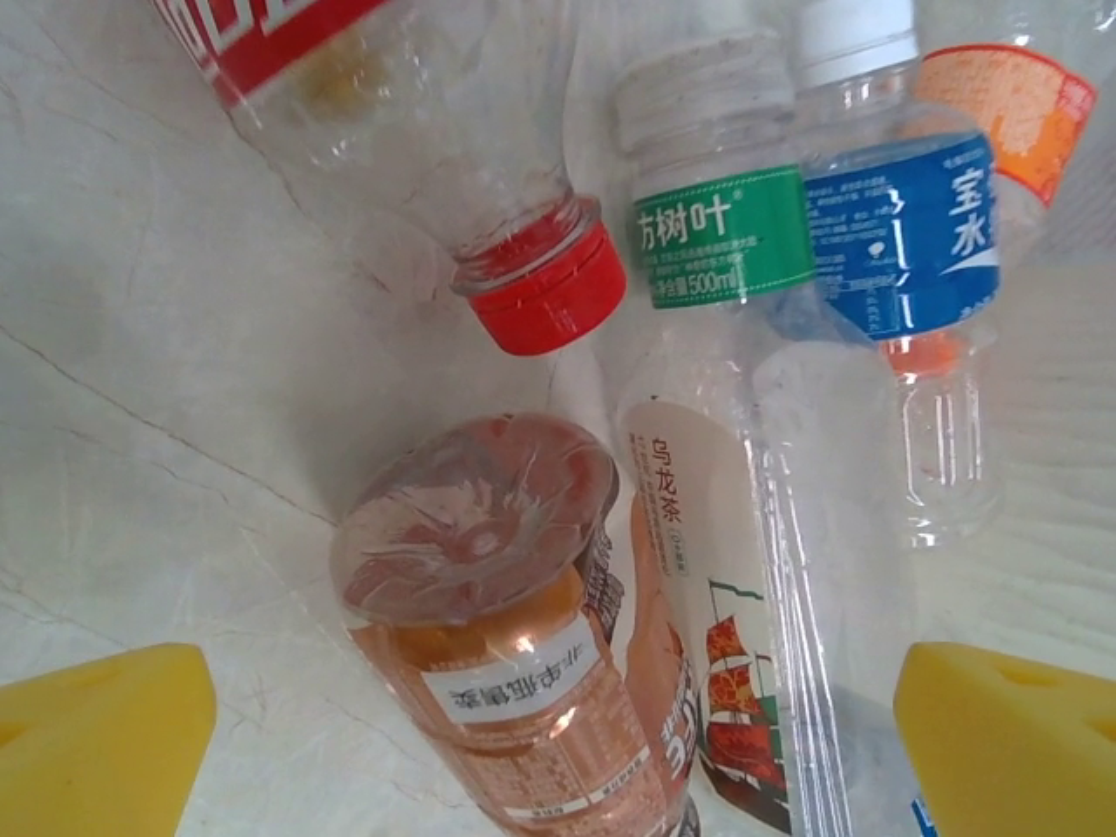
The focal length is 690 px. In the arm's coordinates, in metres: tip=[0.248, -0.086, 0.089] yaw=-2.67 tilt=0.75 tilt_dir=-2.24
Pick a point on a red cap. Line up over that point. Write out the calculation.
Red cap: at (536, 314)
Going straight down, the gripper lands at: (497, 645)
Gap right in the picture ≈ 0.025 m
Gap up in the picture ≈ 0.048 m
Picture right, in the arm's axes = (cos(yaw), sin(yaw)) = (cos(-2.67), sin(-2.67)) = (-0.891, -0.454)
Picture up, in the arm's axes = (-sin(yaw), cos(yaw)) = (0.454, -0.891)
Move = gap right × picture right + gap up × picture up = 0.025 × (-0.891, -0.454) + 0.048 × (0.454, -0.891) = (0.000, -0.054) m
Target = tip + move = (0.248, -0.086) + (0.000, -0.054) = (0.248, -0.140) m
Length of the move = √(0.000² + (-0.054)²) = 0.054 m
Lined up before moving (within 0.02 m)? 0.054 ≥ 0.02, so no
